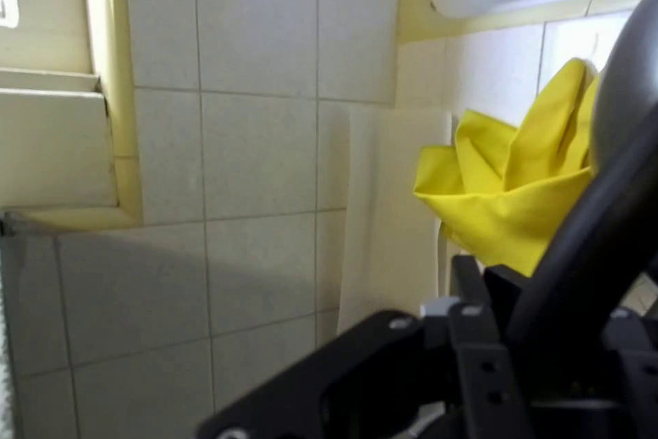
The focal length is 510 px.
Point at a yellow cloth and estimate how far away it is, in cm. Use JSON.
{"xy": [489, 166], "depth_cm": 42.6}
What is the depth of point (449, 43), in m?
0.47
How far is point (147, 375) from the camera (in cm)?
44.4
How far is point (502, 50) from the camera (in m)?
0.42
